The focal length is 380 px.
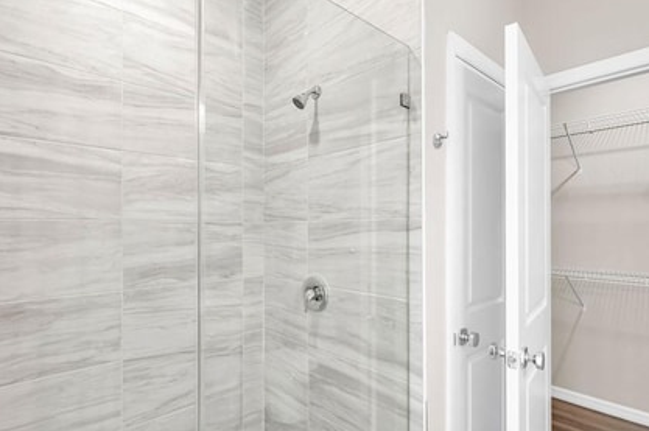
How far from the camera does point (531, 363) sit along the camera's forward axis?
1.31 m

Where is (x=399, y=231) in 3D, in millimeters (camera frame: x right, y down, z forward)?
(237, 54, 1257)

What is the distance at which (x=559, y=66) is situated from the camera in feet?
7.13

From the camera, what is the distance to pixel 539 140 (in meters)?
1.56

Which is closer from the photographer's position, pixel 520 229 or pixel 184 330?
pixel 520 229

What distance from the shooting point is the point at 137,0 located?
1.42 m

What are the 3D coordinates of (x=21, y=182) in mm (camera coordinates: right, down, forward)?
(-976, -104, 1148)

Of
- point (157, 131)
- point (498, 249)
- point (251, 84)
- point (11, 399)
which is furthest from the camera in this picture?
point (498, 249)

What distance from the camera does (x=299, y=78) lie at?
0.95 m

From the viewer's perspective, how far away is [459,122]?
1.44 metres

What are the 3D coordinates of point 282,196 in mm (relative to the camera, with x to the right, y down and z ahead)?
(-102, -42, 884)

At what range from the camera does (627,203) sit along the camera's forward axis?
8.58 feet

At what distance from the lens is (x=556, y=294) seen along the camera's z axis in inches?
112

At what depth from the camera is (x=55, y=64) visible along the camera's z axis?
1238mm

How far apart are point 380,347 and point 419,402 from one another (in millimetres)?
242

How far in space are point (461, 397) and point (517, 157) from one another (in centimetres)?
87

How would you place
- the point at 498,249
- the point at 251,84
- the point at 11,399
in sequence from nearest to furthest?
the point at 251,84 < the point at 11,399 < the point at 498,249

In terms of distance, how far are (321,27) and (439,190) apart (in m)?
0.66

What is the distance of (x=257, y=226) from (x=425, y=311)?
26.8 inches

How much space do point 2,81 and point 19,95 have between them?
5 centimetres

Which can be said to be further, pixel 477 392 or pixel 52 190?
pixel 477 392

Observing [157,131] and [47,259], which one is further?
[157,131]

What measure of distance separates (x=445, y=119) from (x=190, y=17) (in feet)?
3.62
